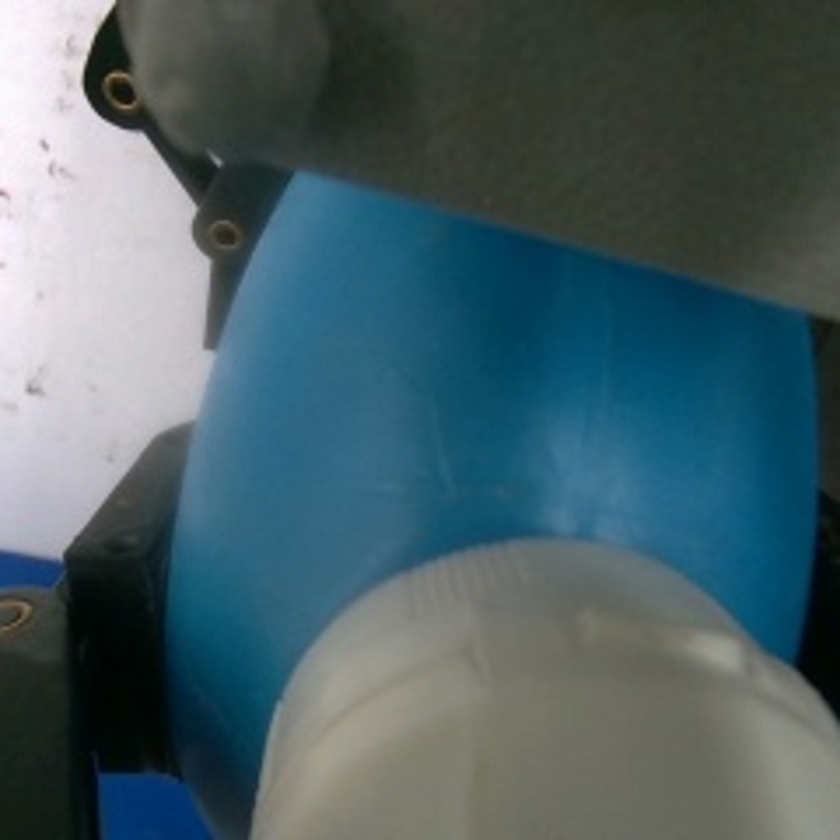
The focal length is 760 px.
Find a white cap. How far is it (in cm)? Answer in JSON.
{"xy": [568, 701], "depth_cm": 4.8}
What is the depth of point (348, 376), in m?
0.07
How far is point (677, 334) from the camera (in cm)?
6.4
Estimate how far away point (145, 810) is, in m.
0.22
